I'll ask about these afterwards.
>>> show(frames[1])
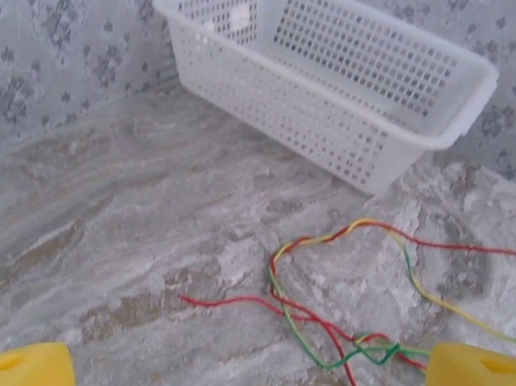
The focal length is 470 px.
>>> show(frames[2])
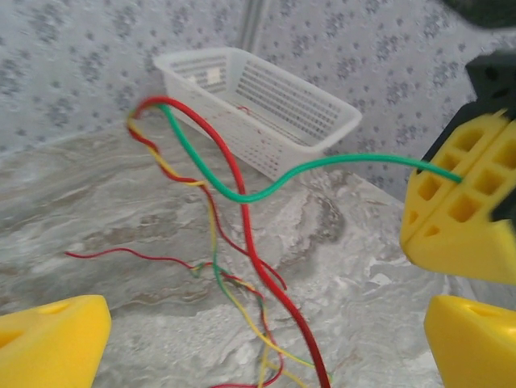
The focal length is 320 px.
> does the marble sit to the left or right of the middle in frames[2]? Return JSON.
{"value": "left"}
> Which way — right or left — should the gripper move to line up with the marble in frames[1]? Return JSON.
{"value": "left"}
